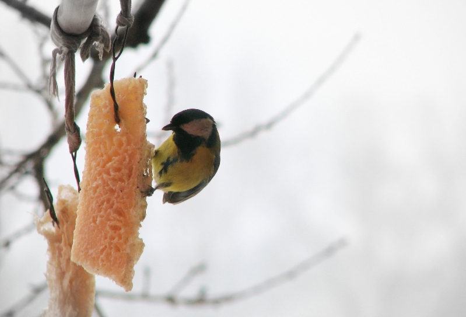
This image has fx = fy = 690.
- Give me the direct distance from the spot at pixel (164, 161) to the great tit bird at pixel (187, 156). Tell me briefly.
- Around 2.3 cm.
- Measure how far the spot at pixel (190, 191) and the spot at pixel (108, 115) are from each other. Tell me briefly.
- Just about 18.5 cm.
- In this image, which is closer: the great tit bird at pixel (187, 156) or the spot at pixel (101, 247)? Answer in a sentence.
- The nearer one is the spot at pixel (101, 247).
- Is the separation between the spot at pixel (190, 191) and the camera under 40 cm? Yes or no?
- no
